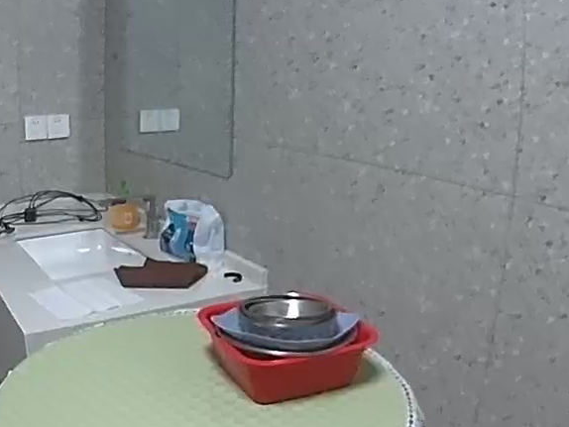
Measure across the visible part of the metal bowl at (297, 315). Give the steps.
Real size ≈ 14.4 cm
Edge pixels: (240, 316), (337, 316)
Size in the image = 337 - 240 = 97 px
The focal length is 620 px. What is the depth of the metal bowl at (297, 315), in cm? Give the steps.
Distance from the camera = focal length · real size / size in the image = 620 · 14.4 / 97 = 92.0 cm
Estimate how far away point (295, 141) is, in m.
1.342
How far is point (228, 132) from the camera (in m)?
1.563
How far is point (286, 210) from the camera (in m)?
1.400
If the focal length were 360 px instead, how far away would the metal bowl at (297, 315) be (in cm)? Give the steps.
Distance from the camera = focal length · real size / size in the image = 360 · 14.4 / 97 = 53.4 cm
